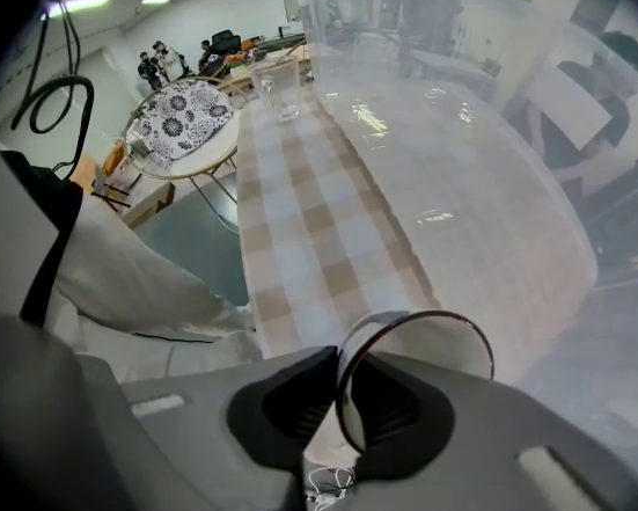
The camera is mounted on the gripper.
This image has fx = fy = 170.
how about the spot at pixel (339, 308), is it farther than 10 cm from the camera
yep

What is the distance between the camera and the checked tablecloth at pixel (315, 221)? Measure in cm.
It's about 19.6 cm away.

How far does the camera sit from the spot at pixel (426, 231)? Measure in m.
Somewhere near 0.174 m.

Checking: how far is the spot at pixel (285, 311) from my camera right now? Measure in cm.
Its depth is about 16.7 cm.

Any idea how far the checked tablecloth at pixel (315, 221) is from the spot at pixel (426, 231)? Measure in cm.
Approximately 12.7 cm.

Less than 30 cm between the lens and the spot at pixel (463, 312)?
yep

